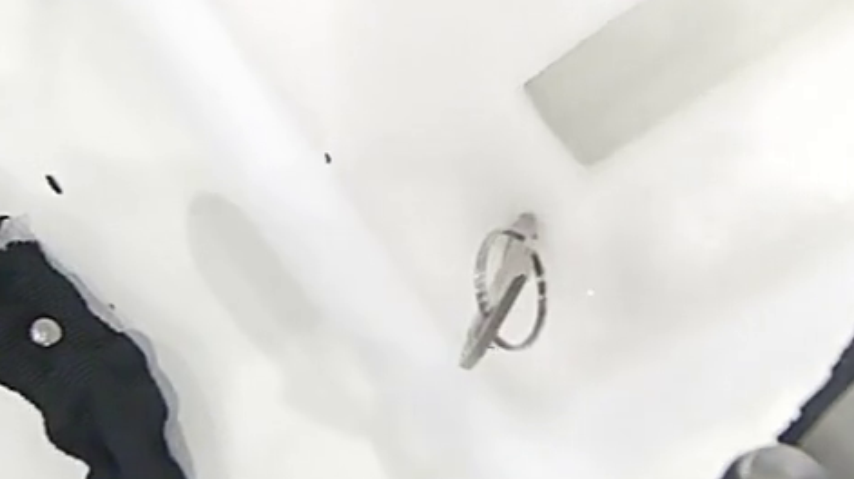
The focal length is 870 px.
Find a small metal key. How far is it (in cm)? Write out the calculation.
Location: (503, 289)
Opposite edges: (501, 348), (522, 214)
Span in the image = sqrt((522 - 501)^2 + (348 - 214)^2) = 136 px
Physical span ≈ 3.3 cm
Distance from the camera = focal length * physical span / span in the image = 870 * 3.3 / 136 = 21.1 cm
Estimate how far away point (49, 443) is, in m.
0.25
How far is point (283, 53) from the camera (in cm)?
20.1
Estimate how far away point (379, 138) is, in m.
0.20
